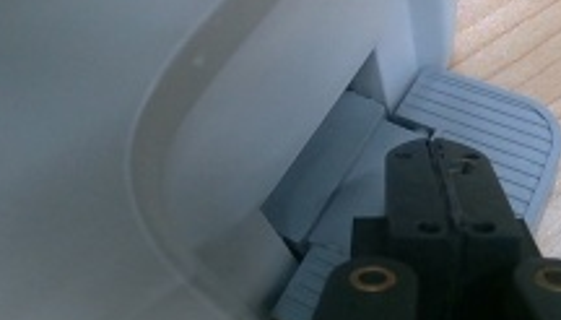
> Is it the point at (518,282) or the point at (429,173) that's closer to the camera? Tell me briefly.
The point at (518,282), by the look of it.
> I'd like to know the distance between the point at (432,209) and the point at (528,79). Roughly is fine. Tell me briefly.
About 7 centimetres apart.
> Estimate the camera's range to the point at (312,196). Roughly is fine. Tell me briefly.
About 11 centimetres from the camera.
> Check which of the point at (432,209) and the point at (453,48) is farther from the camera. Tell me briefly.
the point at (453,48)
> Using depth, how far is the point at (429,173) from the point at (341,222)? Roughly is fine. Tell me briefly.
Roughly 2 centimetres in a straight line.
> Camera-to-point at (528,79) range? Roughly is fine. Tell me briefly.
14 centimetres.
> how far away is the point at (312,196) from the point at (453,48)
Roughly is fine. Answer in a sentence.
It's about 6 centimetres.
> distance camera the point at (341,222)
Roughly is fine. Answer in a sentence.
That's 10 centimetres.
